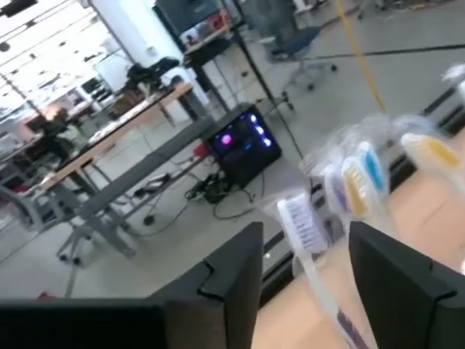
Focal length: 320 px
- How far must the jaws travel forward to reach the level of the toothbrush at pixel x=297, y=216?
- I'd say 42 millimetres.
